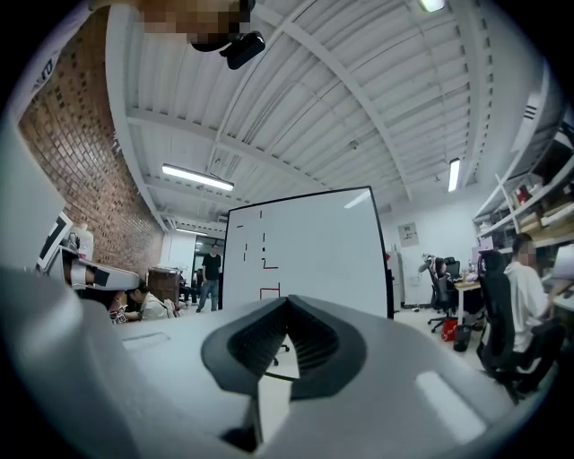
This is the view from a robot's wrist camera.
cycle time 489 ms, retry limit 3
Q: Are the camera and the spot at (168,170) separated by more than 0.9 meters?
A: Yes.
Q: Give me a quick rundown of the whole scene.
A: It's a wide fisheye view of an indoor workspace with a white beamed ceiling and a brick wall on the left. A big board with a few dark and red marks stands in the middle, behind a black gripper. A few people are around the room, and there are shelves and office chairs on the right.
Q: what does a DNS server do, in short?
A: Translates domain names to IP addresses
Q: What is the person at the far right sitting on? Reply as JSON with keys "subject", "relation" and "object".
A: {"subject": "person at the far right", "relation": "on", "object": "office chair"}
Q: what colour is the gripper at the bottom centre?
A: The gripper is black.
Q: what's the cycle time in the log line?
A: The cycle time is 489 ms.
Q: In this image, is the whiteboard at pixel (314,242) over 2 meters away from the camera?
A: No.
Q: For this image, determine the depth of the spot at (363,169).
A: Somewhere near 2.36 meters.
